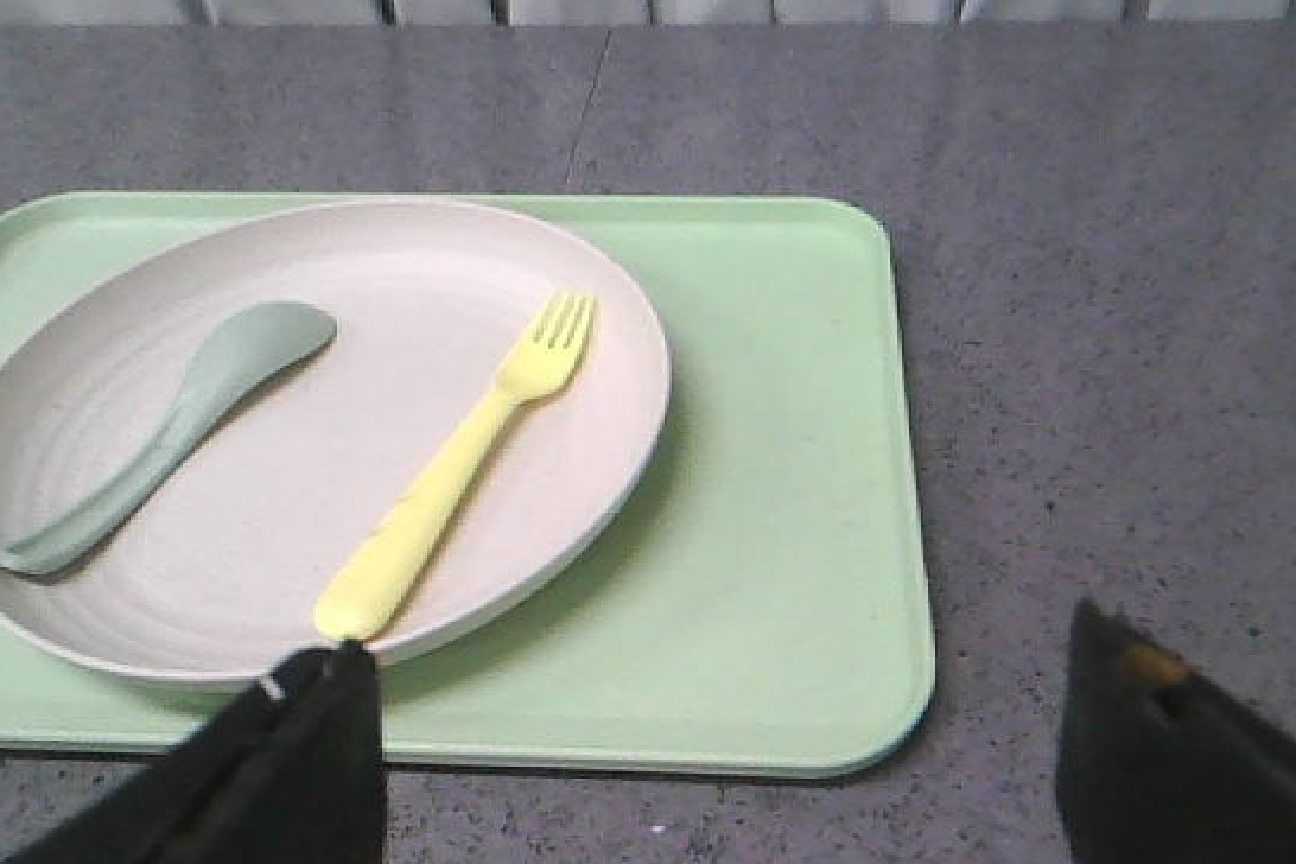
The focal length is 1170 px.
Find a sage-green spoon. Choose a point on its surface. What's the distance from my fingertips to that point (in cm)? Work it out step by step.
Where the fingertips would meet: pixel (720, 723), depth: about 11.7 cm
Sage-green spoon: pixel (267, 335), depth: about 41.9 cm
Ahead = object depth - fingertip depth = 41.9 - 11.7 = 30.2 cm
Right of the fingertips: about -15.4 cm
Down from the fingertips: about -5.6 cm
Distance = sqrt(ahead^2 + right^2 + down^2) = sqrt(30.2^2 + (-15.4)^2 + (-5.6)^2) = 34.4 cm
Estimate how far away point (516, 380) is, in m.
0.413
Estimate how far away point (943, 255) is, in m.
0.475
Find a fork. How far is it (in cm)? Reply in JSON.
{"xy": [361, 596], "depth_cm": 33.9}
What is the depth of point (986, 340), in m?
0.432
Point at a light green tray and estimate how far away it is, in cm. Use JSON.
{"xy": [741, 625], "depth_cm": 33.6}
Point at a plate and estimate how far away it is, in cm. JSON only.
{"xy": [205, 585], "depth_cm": 35.7}
